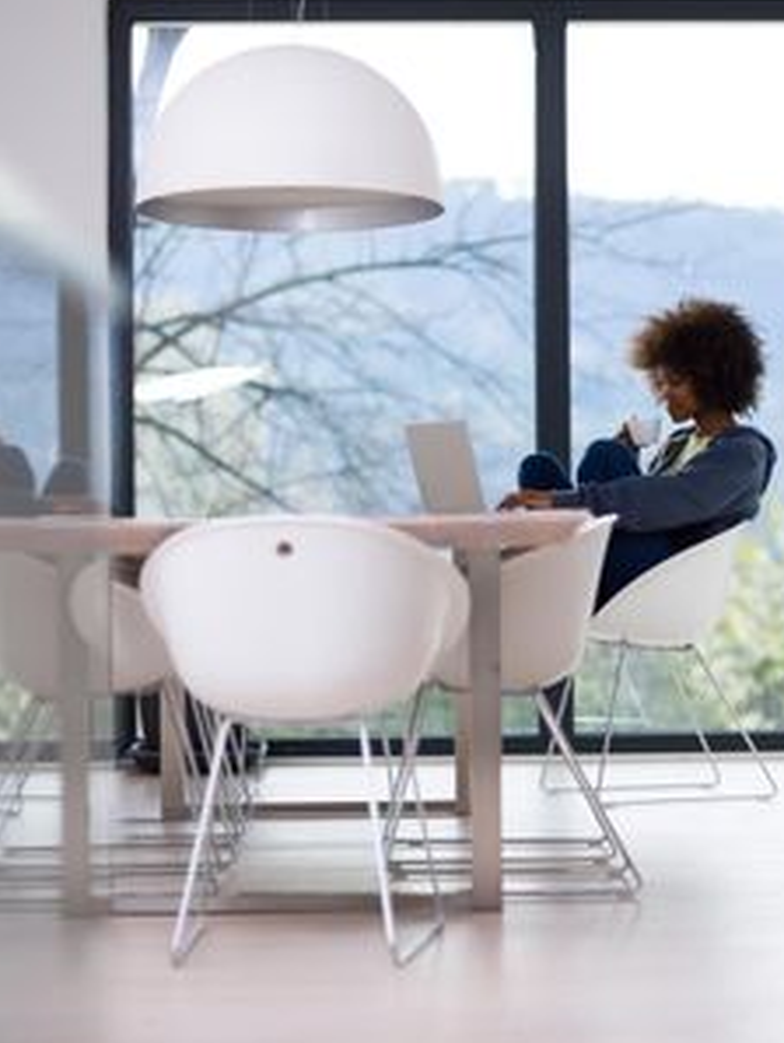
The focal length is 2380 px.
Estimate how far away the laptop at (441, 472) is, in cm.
584.2
